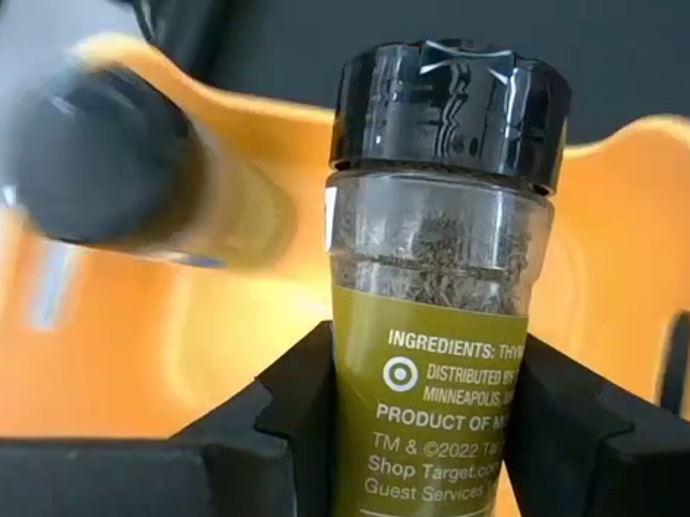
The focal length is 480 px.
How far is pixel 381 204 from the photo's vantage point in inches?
3.09

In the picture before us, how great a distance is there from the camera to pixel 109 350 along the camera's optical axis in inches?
7.48

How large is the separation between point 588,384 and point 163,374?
182 millimetres

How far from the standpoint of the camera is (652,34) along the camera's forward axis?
0.633ft

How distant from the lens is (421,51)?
7.5cm

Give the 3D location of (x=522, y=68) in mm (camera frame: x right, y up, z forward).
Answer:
(28, 30, 73)

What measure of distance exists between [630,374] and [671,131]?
8.1 cm

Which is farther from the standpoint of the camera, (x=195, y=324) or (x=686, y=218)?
(x=195, y=324)

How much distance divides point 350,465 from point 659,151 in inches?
4.78

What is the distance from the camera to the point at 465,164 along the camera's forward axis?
0.074 metres

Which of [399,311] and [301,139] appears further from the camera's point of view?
[301,139]

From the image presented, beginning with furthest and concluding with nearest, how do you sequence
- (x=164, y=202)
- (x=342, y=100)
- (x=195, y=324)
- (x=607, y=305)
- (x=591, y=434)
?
(x=195, y=324), (x=607, y=305), (x=164, y=202), (x=342, y=100), (x=591, y=434)

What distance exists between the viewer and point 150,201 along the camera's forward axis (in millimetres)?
111

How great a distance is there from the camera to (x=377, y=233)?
7.8cm

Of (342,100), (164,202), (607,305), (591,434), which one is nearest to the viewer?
(591,434)

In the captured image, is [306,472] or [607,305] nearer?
[306,472]

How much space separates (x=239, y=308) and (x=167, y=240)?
87 millimetres

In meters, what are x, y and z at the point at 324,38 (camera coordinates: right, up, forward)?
(-0.009, 0.100, 0.217)

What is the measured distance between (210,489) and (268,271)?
0.175 meters

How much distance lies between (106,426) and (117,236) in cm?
9.2

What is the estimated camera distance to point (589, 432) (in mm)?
59

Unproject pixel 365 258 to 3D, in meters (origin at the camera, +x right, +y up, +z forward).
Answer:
(0.004, 0.000, 0.080)

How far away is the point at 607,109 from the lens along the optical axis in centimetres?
19.3
